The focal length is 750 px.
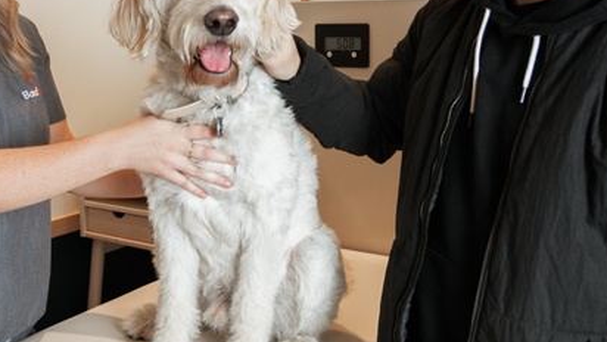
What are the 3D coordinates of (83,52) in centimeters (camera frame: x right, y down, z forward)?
(-91, -49, 301)

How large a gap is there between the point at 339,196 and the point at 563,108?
1.40 m

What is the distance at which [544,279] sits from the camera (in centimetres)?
112

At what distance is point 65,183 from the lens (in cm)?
134

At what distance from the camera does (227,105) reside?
1.48 m

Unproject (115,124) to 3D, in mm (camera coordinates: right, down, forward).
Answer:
(-831, -205, 3244)

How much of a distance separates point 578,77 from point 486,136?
7.1 inches

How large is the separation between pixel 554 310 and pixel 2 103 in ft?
3.71

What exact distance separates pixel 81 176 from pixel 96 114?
1.84 m

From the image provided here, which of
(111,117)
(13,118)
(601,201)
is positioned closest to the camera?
(601,201)

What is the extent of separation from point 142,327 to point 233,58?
0.64 metres

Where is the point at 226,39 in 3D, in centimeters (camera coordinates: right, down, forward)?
(-15, -25, 142)

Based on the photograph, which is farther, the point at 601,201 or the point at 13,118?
the point at 13,118

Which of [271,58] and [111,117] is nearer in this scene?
[271,58]

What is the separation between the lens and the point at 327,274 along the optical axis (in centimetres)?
163

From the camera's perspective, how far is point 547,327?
1.12m

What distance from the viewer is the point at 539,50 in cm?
119

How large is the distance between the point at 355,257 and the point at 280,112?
0.90 meters

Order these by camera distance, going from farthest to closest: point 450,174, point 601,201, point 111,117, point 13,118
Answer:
point 111,117
point 13,118
point 450,174
point 601,201

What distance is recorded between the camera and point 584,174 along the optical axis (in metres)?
1.10

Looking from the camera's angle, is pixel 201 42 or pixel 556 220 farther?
pixel 201 42

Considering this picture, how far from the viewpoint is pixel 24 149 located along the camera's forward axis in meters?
1.34

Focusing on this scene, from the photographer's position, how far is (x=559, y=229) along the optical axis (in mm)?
1108
